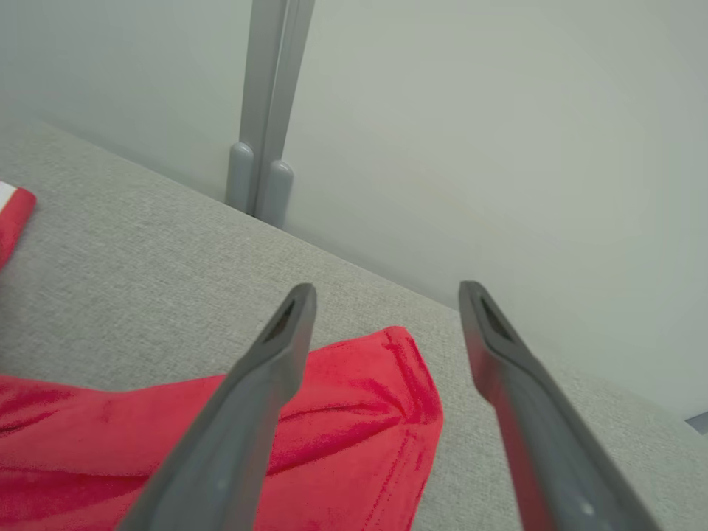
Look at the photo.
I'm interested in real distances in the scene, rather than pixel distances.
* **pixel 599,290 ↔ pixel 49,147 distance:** 707 mm
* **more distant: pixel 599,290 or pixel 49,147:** pixel 599,290
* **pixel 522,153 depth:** 460 mm
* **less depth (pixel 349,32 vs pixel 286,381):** pixel 286,381
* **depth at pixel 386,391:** 235 mm
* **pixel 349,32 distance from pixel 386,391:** 407 mm
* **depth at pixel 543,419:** 65 mm
